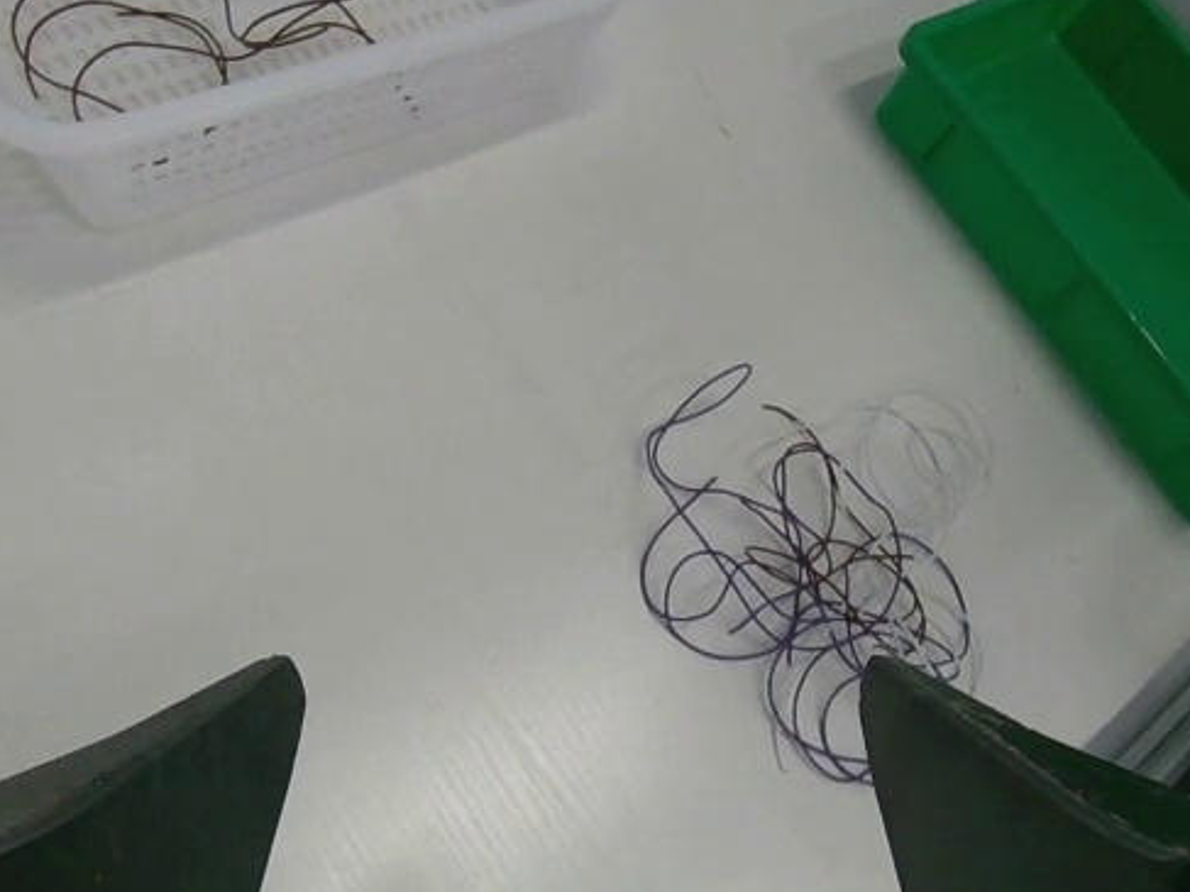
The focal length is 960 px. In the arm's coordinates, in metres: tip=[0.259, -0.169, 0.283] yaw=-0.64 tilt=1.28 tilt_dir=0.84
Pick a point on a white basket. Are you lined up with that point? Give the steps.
White basket: pixel (475, 40)
Where the gripper would land if lowered vertically: (396, 846)
Error right in the picture ~ -0.001 m
Error up in the picture ~ 0.337 m
Picture right, in the arm's axes = (cos(yaw), sin(yaw)) = (cos(-0.64), sin(-0.64)) = (0.802, -0.597)
Picture up, in the arm's axes = (-sin(yaw), cos(yaw)) = (0.597, 0.802)
Move = error right * picture right + error up * picture up = -0.001 * (0.802, -0.597) + 0.337 * (0.597, 0.802) = (0.200, 0.271) m
Target = tip + move = (0.259, -0.169) + (0.200, 0.271) = (0.459, 0.102) m
Distance to move = sqrt(0.200**2 + 0.271**2) = 0.337 m
Lined up (within 0.02 m)? 0.337 >= 0.02, so no
